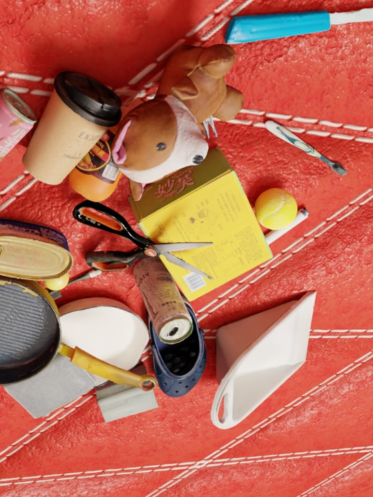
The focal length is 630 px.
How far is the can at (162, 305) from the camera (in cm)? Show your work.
Opposite edges: (147, 257), (180, 341)
Physical size across the view ≈ 14.3 cm
Apparent size = √((180 - 147)² + (341 - 257)²) = 90 px
Depth = focal length · physical size / apparent size = 630 · 14.3 / 90 = 100.1 cm
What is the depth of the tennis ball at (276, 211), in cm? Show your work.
Opposite edges: (254, 208), (298, 208)
Physical size across the view ≈ 6.9 cm
Apparent size = 298 - 254 = 44 px
Depth = focal length · physical size / apparent size = 630 · 6.9 / 44 = 98.8 cm
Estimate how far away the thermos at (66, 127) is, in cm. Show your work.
Opposite edges: (94, 78), (49, 184)
Physical size across the view ≈ 14.5 cm
Apparent size = √((94 - 49)² + (184 - 78)²) = 115 px
Depth = focal length · physical size / apparent size = 630 · 14.5 / 115 = 79.4 cm
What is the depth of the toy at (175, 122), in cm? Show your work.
Opposite edges: (233, 50), (129, 185)
Physical size across the view ≈ 21.1 cm
Apparent size = √((233 - 129)² + (185 - 50)²) = 170 px
Depth = focal length · physical size / apparent size = 630 · 21.1 / 170 = 78.2 cm
